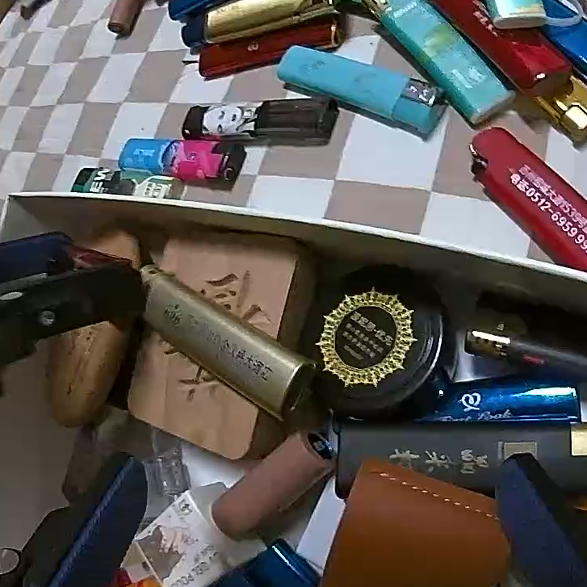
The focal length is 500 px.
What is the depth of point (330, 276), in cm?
16.3
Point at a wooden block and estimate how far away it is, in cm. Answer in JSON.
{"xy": [232, 284], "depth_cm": 16.3}
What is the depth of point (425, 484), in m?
0.117
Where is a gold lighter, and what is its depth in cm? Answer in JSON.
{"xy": [232, 351], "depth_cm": 14.8}
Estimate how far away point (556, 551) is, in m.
0.077
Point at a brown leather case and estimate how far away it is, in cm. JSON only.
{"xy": [398, 586], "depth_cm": 11.6}
